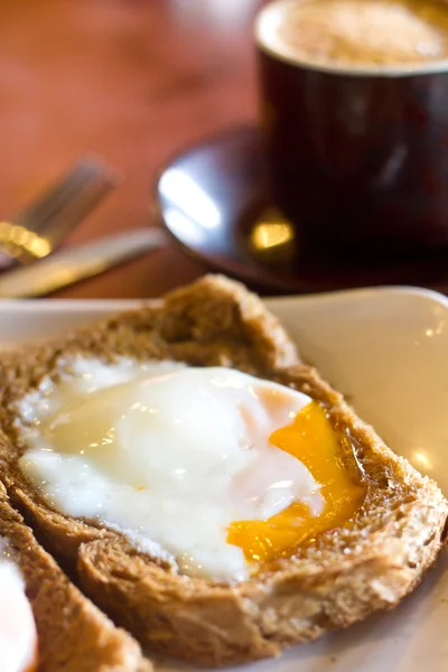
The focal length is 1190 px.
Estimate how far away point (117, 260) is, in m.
0.37
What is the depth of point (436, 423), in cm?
28.9
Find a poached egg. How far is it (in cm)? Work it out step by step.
Pixel: (187, 463)
Edges: (22, 422), (355, 500)
Size in the image = sqrt((355 - 22)^2 + (500 - 422)^2) = 342 px
Physical size: about 8.0 cm
Distance = focal length * physical size / size in the image = 1190 * 8.0 / 342 = 27.8 cm
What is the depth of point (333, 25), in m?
0.36
